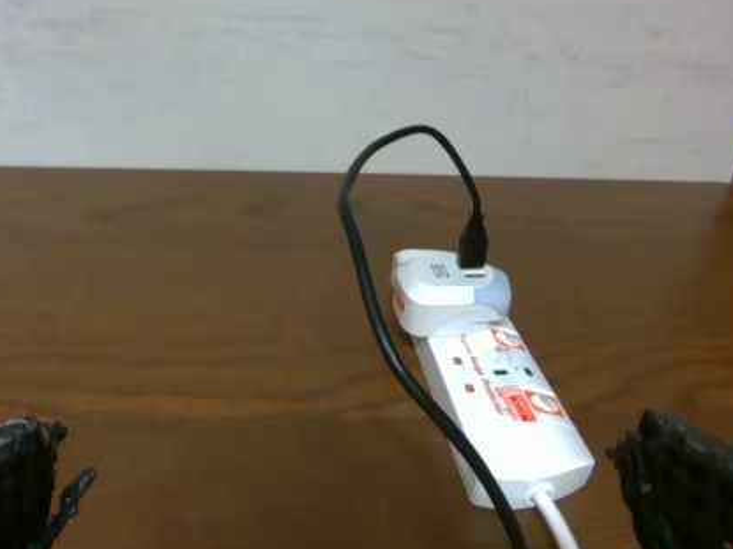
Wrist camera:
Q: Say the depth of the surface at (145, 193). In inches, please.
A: 21.4in
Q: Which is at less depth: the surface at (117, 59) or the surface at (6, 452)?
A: the surface at (6, 452)
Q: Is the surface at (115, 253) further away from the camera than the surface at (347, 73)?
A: no
